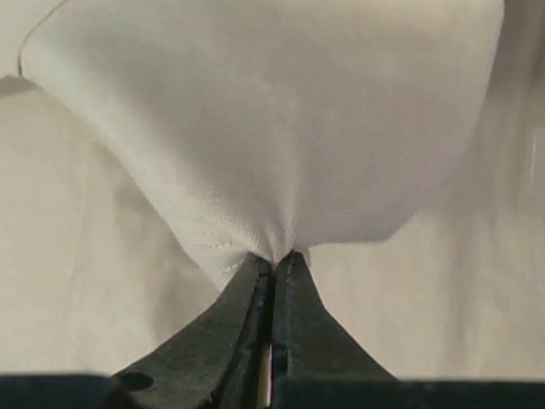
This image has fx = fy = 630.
closer to viewer the point at (21, 166) vs the point at (413, 301):
The point at (413, 301).
the point at (63, 226) → the point at (429, 352) length:
7.7 in.
camera range to the point at (349, 361):
3.2 in.
the point at (349, 361) distance from the point at (513, 71):
7.4 in.
the point at (63, 226) camera range:
13.1 in.
